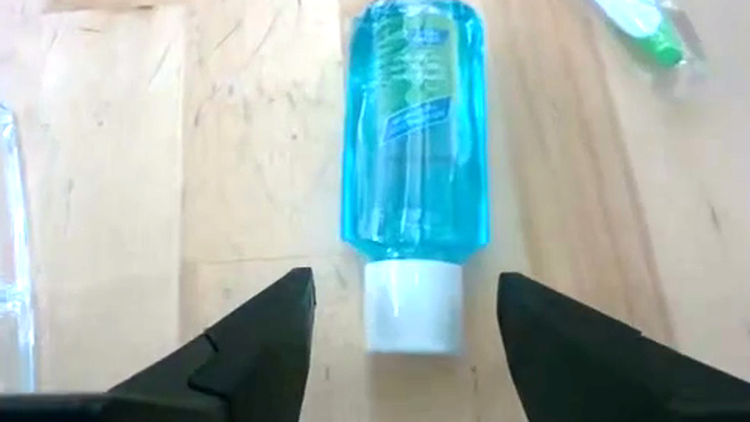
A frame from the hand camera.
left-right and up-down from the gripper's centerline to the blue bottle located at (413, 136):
0.2 cm right, 2.9 cm up
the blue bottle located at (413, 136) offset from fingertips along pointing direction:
2.1 cm
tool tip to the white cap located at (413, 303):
0.6 cm
